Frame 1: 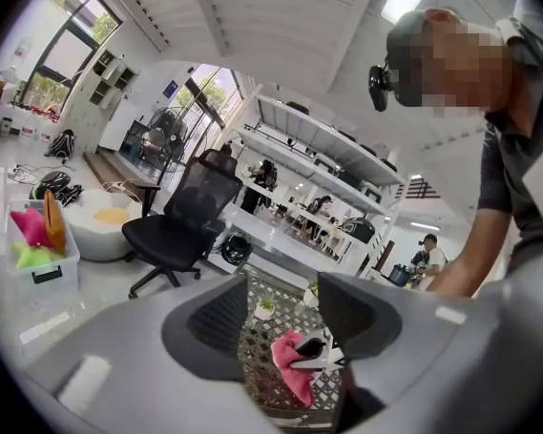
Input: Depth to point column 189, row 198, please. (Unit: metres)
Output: ~1.1 meters
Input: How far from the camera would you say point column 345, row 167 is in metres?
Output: ~1.8 meters
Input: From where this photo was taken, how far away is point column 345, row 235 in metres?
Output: ~1.3 meters
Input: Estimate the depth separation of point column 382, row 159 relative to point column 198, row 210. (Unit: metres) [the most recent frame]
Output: ~0.3 meters
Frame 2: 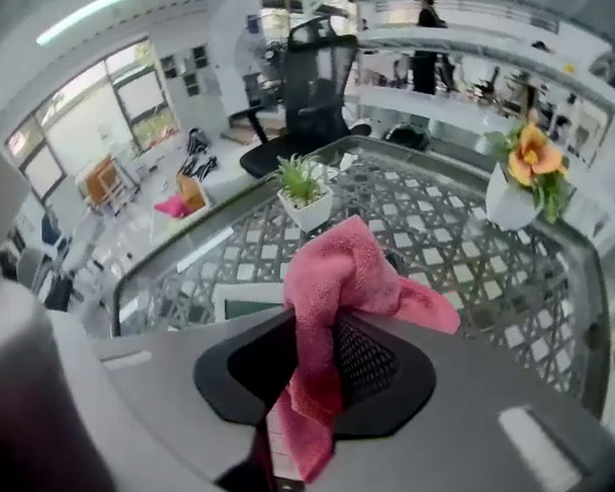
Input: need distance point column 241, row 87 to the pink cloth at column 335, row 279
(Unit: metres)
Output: ~4.2 meters
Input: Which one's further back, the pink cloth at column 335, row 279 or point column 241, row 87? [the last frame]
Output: Point column 241, row 87
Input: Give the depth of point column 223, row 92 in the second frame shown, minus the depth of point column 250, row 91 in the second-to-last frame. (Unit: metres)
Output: -2.7 meters
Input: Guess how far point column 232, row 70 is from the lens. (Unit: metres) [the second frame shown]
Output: ~2.3 meters
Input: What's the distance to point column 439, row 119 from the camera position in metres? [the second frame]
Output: ~0.6 meters
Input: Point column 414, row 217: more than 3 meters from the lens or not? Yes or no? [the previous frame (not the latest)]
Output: Yes
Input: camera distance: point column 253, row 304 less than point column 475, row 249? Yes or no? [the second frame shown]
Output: Yes
